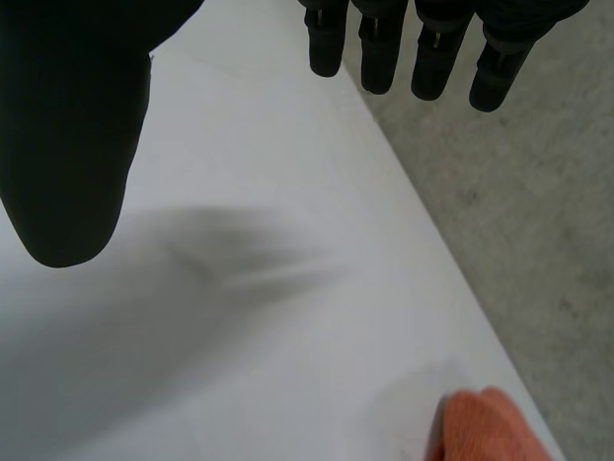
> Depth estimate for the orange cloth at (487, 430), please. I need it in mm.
Approx. 301 millimeters.
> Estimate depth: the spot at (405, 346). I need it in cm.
Approx. 36.6 centimeters.
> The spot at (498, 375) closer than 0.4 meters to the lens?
No.
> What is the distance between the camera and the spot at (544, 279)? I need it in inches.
Approx. 22.3 inches.
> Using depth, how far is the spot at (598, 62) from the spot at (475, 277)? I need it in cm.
Approx. 34.2 centimeters.
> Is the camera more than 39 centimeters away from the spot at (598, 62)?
Yes.
